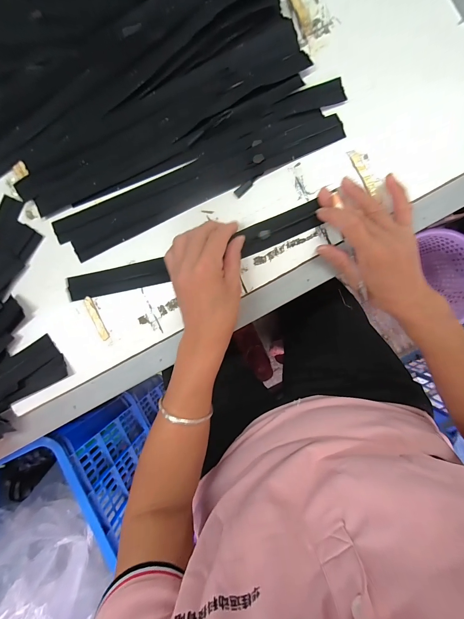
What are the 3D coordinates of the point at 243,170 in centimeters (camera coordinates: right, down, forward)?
(1.4, -16.5, 33.1)

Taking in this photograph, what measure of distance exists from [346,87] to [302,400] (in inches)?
15.68

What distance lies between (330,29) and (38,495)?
987mm

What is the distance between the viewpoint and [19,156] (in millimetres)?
352

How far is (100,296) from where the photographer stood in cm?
35.4

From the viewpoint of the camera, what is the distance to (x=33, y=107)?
1.112 feet

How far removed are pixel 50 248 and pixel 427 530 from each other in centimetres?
46.0

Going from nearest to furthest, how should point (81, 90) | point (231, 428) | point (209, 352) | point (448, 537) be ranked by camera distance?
point (448, 537), point (209, 352), point (81, 90), point (231, 428)

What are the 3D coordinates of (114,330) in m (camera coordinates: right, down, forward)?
(-0.148, 0.026, 0.350)

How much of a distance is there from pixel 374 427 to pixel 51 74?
1.854 feet

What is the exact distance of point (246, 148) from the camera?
1.075 feet

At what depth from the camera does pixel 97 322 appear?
35.0 centimetres

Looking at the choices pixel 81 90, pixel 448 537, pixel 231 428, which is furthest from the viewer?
pixel 231 428

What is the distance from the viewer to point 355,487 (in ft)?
0.80

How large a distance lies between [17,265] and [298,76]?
0.41 meters

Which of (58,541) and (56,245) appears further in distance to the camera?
(58,541)

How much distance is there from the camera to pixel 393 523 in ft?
0.68

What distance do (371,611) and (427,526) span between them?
0.226ft

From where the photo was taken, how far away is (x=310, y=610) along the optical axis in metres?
0.18

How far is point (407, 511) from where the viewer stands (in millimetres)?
210

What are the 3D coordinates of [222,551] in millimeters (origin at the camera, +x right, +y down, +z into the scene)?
(-8, 197, 227)

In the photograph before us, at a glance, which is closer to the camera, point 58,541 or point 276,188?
point 276,188

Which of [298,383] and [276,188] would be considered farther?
[298,383]
